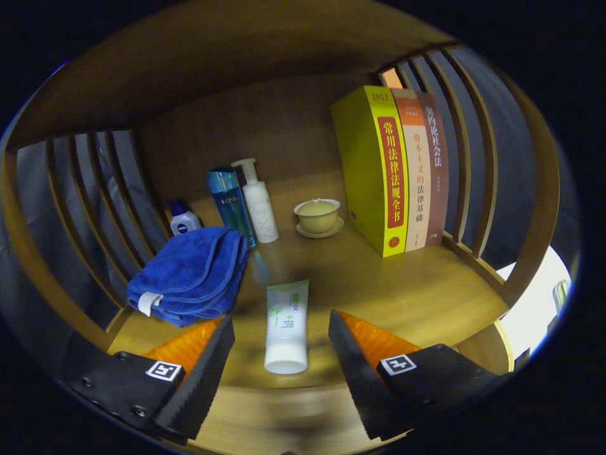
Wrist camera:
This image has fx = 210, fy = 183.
(1) Depth of the small blue-capped bottle seen at x=183, y=219 from the viewer?
A. 552 mm
B. 367 mm
Solution: B
(2) Find the depth of the folded blue towel seen at x=192, y=275.
A. 225 mm
B. 495 mm
C. 334 mm
Solution: A
(3) What distance separates the wooden countertop seen at x=413, y=291 from the camera?
A. 361 mm
B. 216 mm
C. 603 mm
D. 1007 mm
Solution: B
(4) What's the range from the camera to the white pump bottle seen at x=258, y=202?
A. 798 mm
B. 166 mm
C. 1748 mm
D. 364 mm
Solution: D
(5) Does the teal box seen at x=230, y=205 lie beyond 510 mm of the camera?
A. No
B. Yes
Solution: A
(6) Work out how far the saucer seen at x=320, y=234 is from the camera's viewpoint.
A. 364 mm
B. 79 mm
C. 170 mm
D. 781 mm
Solution: A
(7) For the spot at pixel x=421, y=205 and the spot at pixel x=203, y=122, whose distance to the camera is larger?
A. the spot at pixel x=203, y=122
B. the spot at pixel x=421, y=205
Solution: A
(8) Of the spot at pixel x=227, y=218 and the spot at pixel x=188, y=378, which one is farther from the camera?
A. the spot at pixel x=227, y=218
B. the spot at pixel x=188, y=378
Solution: A
